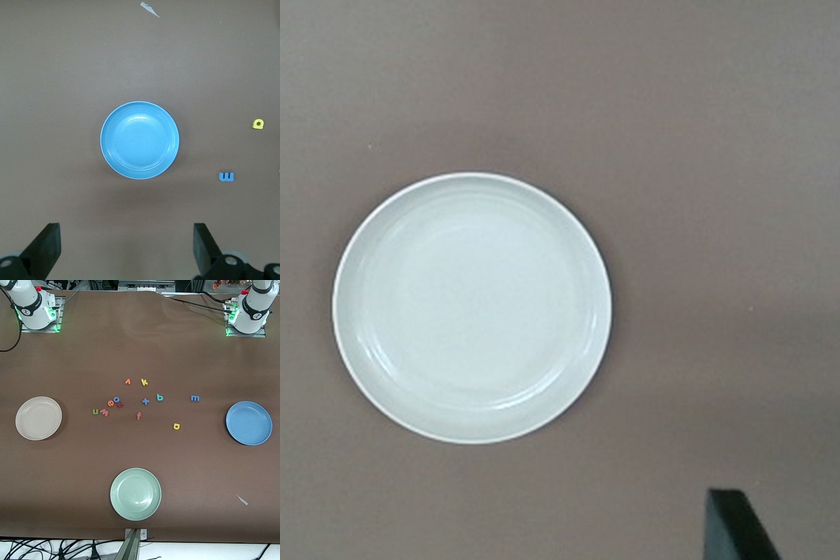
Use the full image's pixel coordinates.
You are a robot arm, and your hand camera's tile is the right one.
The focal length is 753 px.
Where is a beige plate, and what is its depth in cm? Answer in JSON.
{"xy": [472, 309], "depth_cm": 55.6}
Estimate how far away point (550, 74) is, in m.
0.541
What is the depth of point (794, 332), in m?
0.567
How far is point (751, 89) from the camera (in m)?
0.544
